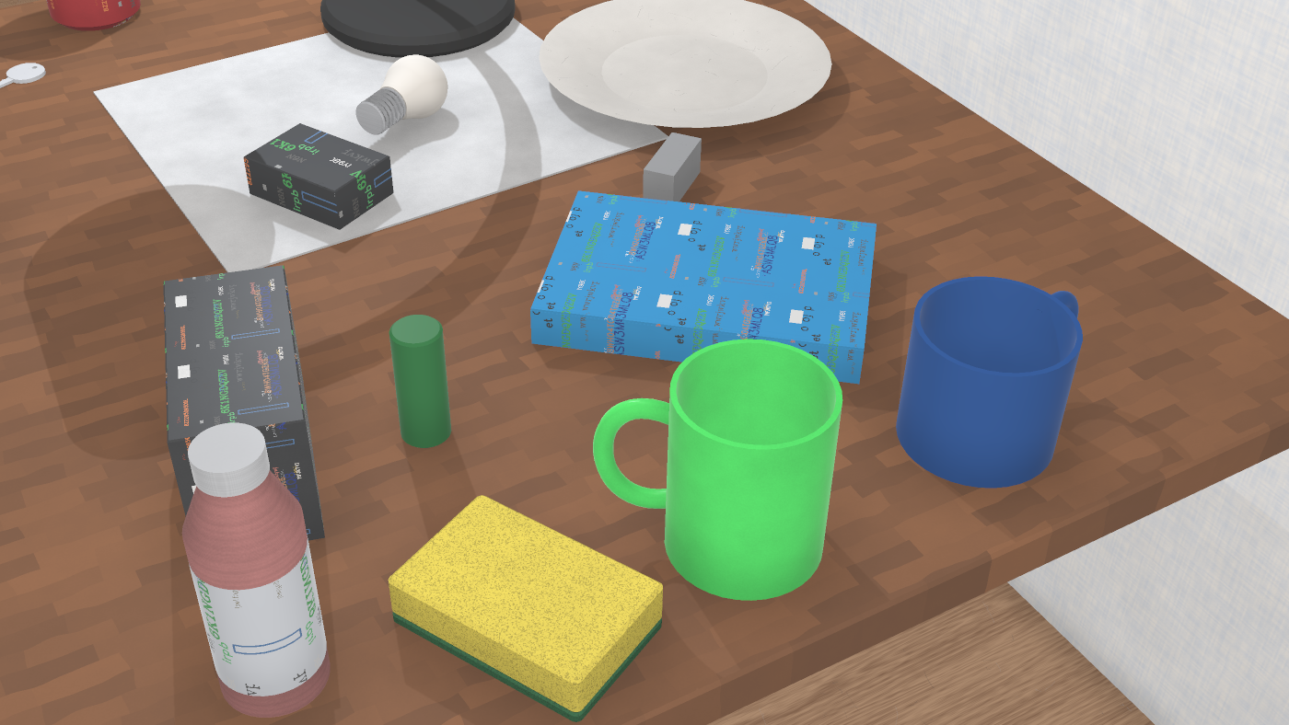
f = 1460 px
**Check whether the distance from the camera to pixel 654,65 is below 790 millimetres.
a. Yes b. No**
b

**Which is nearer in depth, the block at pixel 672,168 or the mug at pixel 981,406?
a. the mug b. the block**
a

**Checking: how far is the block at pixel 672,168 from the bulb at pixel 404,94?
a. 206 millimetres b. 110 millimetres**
a

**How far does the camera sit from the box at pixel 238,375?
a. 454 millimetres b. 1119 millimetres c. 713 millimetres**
c

